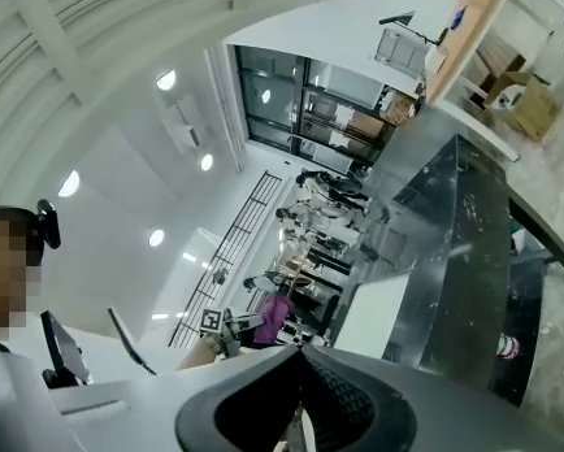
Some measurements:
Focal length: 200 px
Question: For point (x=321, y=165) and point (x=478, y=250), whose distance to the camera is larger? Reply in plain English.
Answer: point (x=321, y=165)

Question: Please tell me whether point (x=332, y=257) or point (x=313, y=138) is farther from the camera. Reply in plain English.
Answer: Point (x=313, y=138) is further away.

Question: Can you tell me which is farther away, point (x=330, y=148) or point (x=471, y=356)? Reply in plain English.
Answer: It would be point (x=330, y=148).

